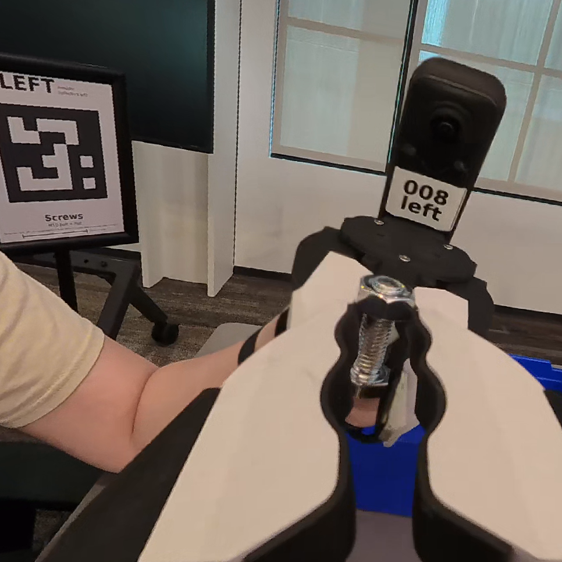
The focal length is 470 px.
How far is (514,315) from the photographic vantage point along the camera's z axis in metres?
2.86

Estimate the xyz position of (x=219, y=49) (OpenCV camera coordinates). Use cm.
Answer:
(-24.3, -108.9, 253.5)

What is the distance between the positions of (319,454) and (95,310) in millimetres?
2651

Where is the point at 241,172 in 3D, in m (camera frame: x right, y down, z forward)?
(-0.185, -0.617, 3.003)

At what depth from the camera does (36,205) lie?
36.96 inches

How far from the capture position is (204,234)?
2.94 meters

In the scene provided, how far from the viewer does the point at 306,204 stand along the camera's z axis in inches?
117.10

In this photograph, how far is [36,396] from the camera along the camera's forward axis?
1.405 feet

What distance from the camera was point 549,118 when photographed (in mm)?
2592

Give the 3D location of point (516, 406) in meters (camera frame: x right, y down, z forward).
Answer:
(0.045, 0.024, 0.080)

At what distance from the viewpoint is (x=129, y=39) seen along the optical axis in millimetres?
1429

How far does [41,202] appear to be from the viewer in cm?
94.1

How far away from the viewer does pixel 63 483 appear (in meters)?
0.62
